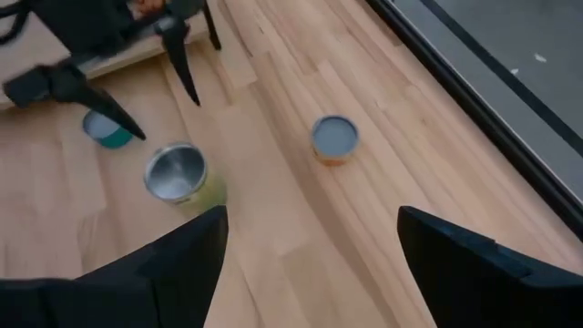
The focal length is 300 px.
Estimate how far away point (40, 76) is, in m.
0.236
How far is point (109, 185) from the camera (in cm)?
42.2
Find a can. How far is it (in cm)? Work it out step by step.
Position in the image: (183, 181)
Endpoints: (162, 200), (207, 164)
Size in pixels = sqrt((207 - 162)**2 + (200 - 164)**2) = 58 px
Physical size ~ 5.9 cm
Depth = focal length * physical size / size in pixels = 300 * 5.9 / 58 = 30.5 cm
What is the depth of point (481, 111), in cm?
42.3
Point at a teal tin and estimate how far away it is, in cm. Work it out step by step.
Position in the image: (102, 128)
Endpoints: (84, 117), (123, 144)
Size in pixels = sqrt((123 - 84)**2 + (144 - 117)**2) = 47 px
Physical size ~ 6.9 cm
Depth = focal length * physical size / size in pixels = 300 * 6.9 / 47 = 44.0 cm
